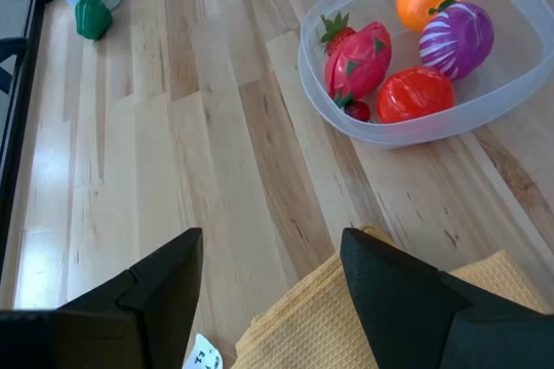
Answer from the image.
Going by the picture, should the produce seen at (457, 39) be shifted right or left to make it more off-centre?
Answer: right
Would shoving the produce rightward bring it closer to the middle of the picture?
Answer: no
